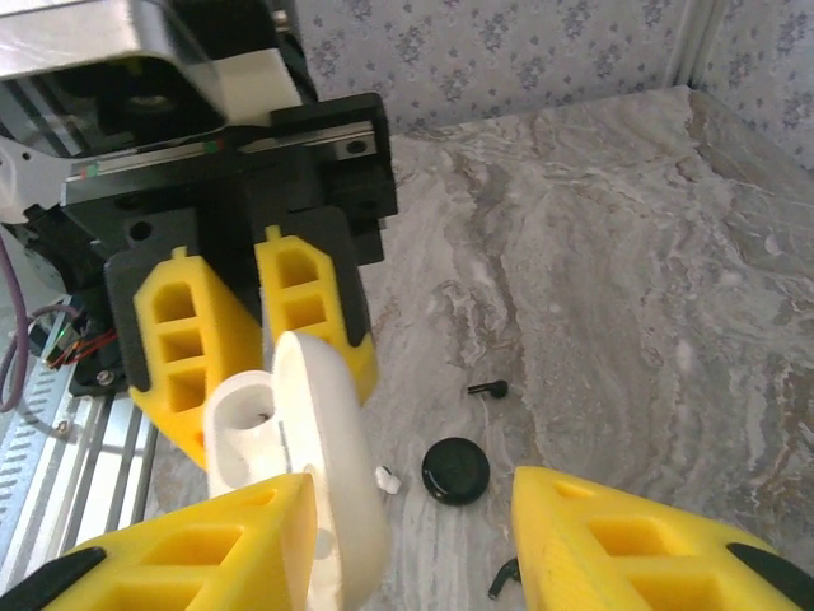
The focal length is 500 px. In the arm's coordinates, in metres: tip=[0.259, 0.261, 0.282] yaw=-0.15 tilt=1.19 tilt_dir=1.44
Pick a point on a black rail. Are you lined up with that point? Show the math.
Black rail: at (318, 127)
Going straight down, the gripper lands: below the picture
Gap right in the picture ≈ -0.025 m
Gap up in the picture ≈ 0.103 m
Picture right, in the arm's axes = (cos(yaw), sin(yaw)) = (cos(-0.15), sin(-0.15)) = (0.989, -0.149)
Picture up, in the arm's axes = (-sin(yaw), cos(yaw)) = (0.149, 0.989)
Move = gap right × picture right + gap up × picture up = -0.025 × (0.989, -0.149) + 0.103 × (0.149, 0.989) = (-0.009, 0.106) m
Target = tip + move = (0.259, 0.261) + (-0.009, 0.106) = (0.250, 0.367) m
Length of the move = √((-0.009)² + 0.106²) = 0.106 m
Lined up (within 0.02 m)? 0.106 ≥ 0.02, so no
